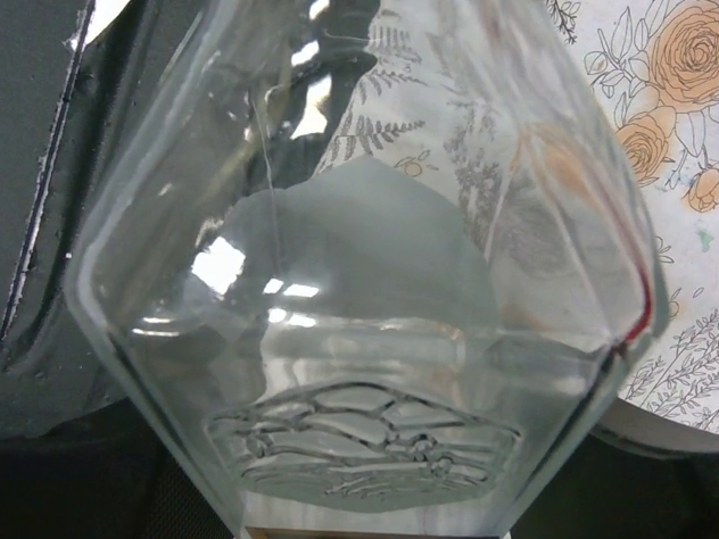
**Question:** I need to know if the spot at pixel (221, 158) is closer than 270 millimeters to the camera.
**Answer:** yes

**Question:** Find the depth of the spot at pixel (52, 304). Answer in mm. Just the number.
**Answer:** 214

**Question:** Tell me how far it is between the spot at pixel (178, 108) and the spot at pixel (165, 127). Answer in mm. Just the number.
**Answer:** 9

**Question:** What depth would a depth sensor at the camera report for the spot at pixel (652, 174) (mm)? Just the number.
**Answer:** 206

**Question:** Quick check: how far is the spot at pixel (674, 231) from the spot at pixel (52, 304) (mm)? Just the number.
**Answer:** 276

**Question:** How far away from the viewer does the spot at pixel (674, 231) sit (mm)? Just the number.
**Answer:** 216

**Question:** For this image, is the spot at pixel (178, 108) less than 95 millimeters away from the camera?
**Answer:** no

**Question:** What distance is the spot at pixel (670, 147) from the camera at (mm)? Just the number.
**Answer:** 202

